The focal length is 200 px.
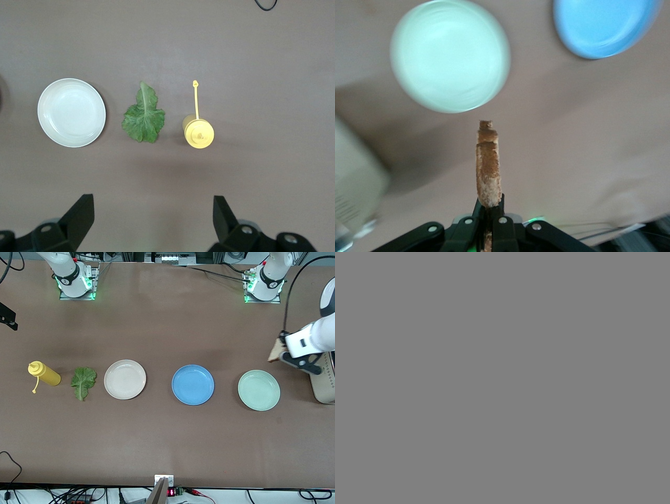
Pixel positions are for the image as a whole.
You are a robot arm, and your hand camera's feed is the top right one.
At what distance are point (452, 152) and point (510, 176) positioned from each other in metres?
0.165

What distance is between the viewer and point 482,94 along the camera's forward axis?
0.423 metres

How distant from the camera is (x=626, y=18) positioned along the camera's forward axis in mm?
395

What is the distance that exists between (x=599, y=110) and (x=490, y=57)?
291 mm

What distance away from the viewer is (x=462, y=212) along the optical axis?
0.569 meters

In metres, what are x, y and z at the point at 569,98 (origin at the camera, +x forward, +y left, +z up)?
(0.469, -0.150, 0.068)

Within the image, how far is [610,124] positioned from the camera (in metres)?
0.515

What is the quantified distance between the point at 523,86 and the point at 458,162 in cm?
23.9

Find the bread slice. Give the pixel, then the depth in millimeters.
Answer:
[488, 168], 148 millimeters

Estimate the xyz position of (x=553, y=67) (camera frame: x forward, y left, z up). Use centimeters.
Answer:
(43.3, -10.4, 12.9)

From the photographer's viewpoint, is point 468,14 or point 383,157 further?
point 383,157

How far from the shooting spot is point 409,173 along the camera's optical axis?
491mm

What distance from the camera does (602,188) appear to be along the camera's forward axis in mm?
607

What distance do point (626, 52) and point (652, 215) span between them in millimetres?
591

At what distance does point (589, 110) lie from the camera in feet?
1.606

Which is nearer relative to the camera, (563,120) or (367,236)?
(563,120)

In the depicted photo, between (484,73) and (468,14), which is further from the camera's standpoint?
(484,73)

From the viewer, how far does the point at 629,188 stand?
0.623 meters
